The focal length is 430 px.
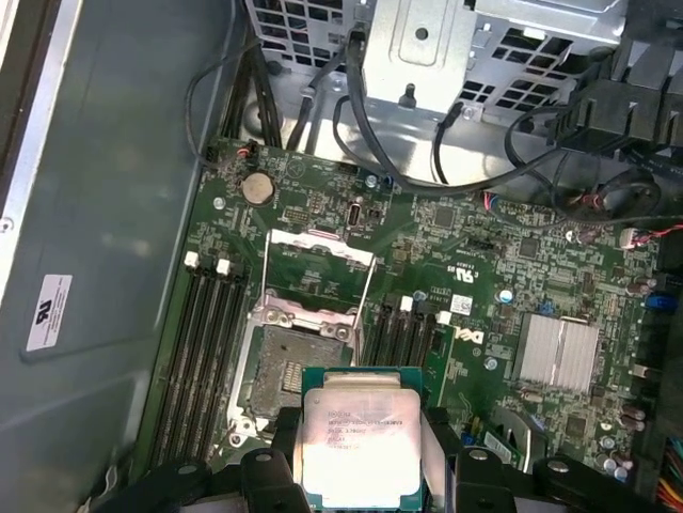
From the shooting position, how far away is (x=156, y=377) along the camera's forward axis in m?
0.271

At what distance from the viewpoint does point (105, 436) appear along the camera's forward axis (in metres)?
0.239

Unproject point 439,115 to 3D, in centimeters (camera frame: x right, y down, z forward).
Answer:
(4.8, -7.0, 20.3)

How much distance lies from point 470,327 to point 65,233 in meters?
0.226

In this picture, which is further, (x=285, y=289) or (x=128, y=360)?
(x=285, y=289)

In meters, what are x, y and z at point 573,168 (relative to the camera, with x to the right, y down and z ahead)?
(0.157, -0.062, 0.282)

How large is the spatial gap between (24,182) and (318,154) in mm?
192

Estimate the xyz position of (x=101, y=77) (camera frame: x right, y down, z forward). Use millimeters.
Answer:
(-88, -68, 156)

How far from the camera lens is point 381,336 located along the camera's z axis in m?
0.267

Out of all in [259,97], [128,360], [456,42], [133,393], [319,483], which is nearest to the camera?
[319,483]

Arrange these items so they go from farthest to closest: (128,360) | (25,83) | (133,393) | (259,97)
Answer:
(259,97) > (133,393) > (128,360) > (25,83)

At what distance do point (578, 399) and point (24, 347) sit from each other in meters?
0.298

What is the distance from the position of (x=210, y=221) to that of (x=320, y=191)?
7.5 centimetres

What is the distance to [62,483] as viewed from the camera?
205mm

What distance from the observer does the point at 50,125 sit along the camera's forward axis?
0.432 ft

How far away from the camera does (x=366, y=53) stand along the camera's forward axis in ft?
0.655

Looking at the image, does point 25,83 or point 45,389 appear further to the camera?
point 45,389

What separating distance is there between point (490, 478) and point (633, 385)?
0.231 m

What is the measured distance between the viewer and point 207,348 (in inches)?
10.58

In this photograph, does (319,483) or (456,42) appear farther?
(456,42)

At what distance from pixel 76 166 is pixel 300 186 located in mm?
145

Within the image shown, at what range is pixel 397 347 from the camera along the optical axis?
0.875 ft

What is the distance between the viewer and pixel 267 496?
0.090 meters
